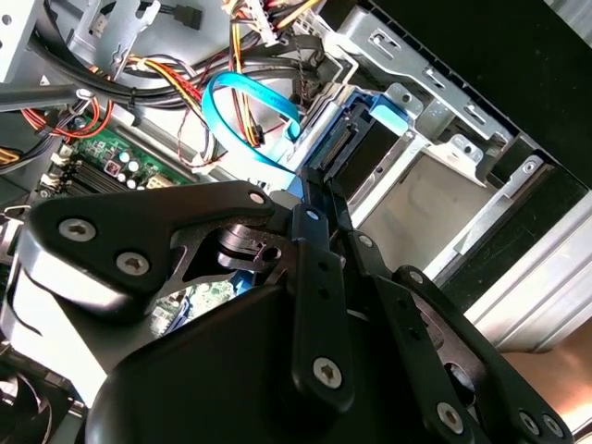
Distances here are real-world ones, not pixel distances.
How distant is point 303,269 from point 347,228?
0.04 m

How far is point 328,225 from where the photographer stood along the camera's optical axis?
13.1 cm

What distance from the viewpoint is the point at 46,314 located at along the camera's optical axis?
70 millimetres

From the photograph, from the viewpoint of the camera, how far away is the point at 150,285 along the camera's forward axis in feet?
0.23

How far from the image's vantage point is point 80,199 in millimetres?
78

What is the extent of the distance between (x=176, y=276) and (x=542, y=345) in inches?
17.09

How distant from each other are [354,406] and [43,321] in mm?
63

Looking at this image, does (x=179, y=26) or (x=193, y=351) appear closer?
(x=193, y=351)

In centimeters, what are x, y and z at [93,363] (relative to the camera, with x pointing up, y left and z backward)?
(-2.5, 3.5, -6.3)

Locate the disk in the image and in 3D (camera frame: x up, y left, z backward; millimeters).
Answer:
(370, 143), at (34, -33, -161)

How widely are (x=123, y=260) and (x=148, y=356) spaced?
20 millimetres

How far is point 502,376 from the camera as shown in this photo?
0.09 m

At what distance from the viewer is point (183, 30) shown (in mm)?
276

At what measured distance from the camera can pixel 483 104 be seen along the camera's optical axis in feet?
0.46

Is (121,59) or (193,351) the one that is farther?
(121,59)

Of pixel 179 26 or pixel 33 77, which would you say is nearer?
pixel 33 77

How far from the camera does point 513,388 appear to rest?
0.288 ft

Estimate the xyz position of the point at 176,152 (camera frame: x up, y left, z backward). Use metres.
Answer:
(0.057, 0.099, -0.306)
